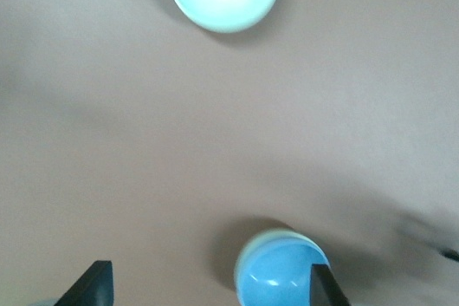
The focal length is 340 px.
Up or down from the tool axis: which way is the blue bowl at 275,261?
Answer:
down
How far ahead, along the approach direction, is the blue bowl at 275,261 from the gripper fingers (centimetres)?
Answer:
~33.5 cm
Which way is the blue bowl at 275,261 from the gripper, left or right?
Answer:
right
